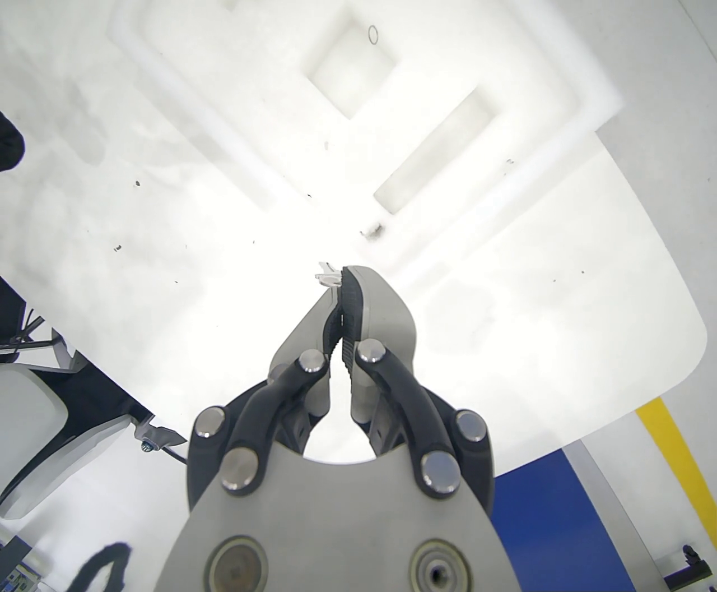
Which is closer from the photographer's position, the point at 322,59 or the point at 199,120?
the point at 322,59

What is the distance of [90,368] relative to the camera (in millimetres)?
714

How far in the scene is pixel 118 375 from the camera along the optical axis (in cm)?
37.8

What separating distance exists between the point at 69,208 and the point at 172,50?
234mm

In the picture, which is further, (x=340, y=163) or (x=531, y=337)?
(x=531, y=337)

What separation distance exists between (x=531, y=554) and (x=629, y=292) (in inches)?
12.67

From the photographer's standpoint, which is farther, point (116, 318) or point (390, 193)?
point (116, 318)

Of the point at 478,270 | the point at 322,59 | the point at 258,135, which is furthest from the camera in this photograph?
the point at 478,270

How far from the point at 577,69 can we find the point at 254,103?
0.21 meters

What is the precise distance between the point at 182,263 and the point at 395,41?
0.915 ft

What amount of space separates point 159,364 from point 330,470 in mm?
392

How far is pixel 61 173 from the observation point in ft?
0.89

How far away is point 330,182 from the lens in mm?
200

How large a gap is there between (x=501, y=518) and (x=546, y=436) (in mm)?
147

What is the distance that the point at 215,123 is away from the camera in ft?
0.64

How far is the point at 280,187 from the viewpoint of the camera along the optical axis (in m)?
0.20

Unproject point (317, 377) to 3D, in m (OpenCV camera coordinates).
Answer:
(-0.010, 0.028, 0.083)

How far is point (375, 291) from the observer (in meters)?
0.10

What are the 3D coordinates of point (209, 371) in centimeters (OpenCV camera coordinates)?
(-18.0, 11.1, 34.2)

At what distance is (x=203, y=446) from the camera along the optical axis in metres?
0.07

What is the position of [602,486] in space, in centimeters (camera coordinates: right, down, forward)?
(90.1, 70.9, 83.8)

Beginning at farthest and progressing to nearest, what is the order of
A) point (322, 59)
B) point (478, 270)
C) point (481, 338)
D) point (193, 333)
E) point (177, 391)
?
1. point (177, 391)
2. point (193, 333)
3. point (481, 338)
4. point (478, 270)
5. point (322, 59)

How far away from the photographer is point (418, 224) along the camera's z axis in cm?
20.1
